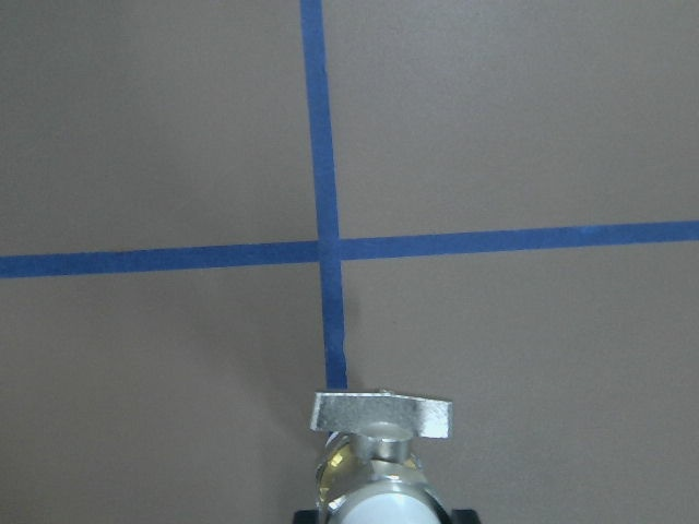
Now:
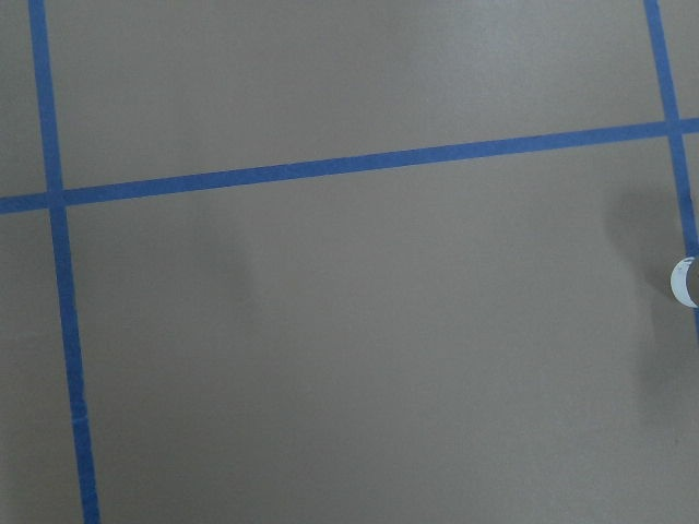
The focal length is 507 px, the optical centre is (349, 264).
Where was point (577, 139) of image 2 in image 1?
[189, 259]
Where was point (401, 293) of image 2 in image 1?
out of view
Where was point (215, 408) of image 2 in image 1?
out of view
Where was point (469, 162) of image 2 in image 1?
[26, 281]
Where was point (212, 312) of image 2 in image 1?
out of view
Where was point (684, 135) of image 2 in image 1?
[343, 262]
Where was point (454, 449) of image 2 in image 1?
out of view
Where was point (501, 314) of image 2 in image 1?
[62, 497]
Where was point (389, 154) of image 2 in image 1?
out of view
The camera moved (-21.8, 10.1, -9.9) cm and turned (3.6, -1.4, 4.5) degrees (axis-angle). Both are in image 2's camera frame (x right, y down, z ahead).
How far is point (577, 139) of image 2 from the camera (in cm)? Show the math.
Same point in image 1: (189, 259)
Lens distortion: small
Without the rotation = (189, 259) rotated by (-3.6, 1.4, -4.5) degrees = (204, 303)
Shift in x = 204 − 577 = -373 px
Pixels from centre = 204 − 349 = -145 px
Depth = (focal length × move right − pixels from centre × move ahead) / shift = (507 × (-21.8) − (-145) × (-9.9)) / (-373) = (-11052.6 − 1435.5) / (-373) = -12488.1 / (-373) = 33.5 cm
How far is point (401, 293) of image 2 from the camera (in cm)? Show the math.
Same point in image 1: out of view, so can't triangulate
Depth ≈ 32.8 cm
